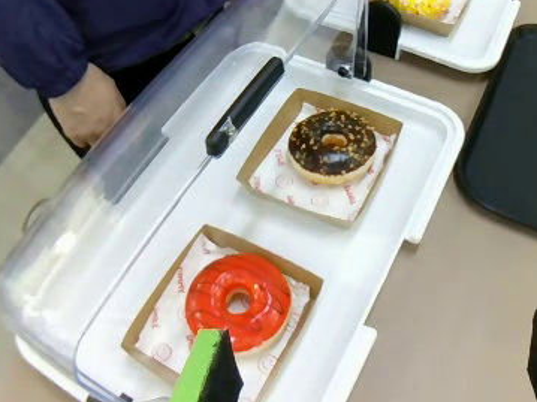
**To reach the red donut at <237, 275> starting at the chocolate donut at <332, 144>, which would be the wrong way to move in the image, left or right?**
right

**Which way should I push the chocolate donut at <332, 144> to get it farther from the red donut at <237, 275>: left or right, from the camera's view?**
right

